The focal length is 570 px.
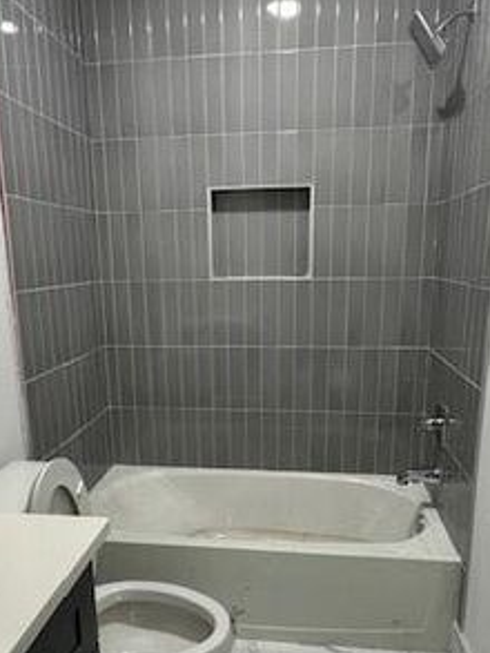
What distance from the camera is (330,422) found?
8.22ft

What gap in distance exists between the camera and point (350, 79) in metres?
2.30

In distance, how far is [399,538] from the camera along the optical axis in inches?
89.2

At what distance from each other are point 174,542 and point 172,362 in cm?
84

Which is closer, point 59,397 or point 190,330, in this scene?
point 59,397

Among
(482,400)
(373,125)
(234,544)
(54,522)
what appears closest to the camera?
(54,522)

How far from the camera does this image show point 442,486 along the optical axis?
208cm

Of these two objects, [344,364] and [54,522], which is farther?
[344,364]

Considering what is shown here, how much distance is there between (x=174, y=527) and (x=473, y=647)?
131cm

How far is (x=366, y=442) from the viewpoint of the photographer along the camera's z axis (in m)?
2.50

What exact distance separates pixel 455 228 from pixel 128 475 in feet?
5.55

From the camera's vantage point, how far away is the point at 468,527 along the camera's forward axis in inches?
68.9

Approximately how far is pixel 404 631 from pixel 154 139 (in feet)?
6.89

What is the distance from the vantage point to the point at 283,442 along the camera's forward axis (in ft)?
8.37

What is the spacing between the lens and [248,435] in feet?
8.43

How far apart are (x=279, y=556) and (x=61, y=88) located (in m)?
1.86

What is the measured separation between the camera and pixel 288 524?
249 cm

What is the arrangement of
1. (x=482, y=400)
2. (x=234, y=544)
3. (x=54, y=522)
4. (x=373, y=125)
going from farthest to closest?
(x=373, y=125) → (x=234, y=544) → (x=482, y=400) → (x=54, y=522)

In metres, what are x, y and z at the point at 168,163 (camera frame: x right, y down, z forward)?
(-0.32, -0.66, 2.43)

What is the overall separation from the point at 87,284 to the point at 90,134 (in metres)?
0.62

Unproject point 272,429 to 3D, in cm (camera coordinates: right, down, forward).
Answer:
(12, 48, 255)

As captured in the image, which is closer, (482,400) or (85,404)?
(482,400)

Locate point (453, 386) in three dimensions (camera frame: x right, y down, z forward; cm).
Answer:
(72, 22, 197)
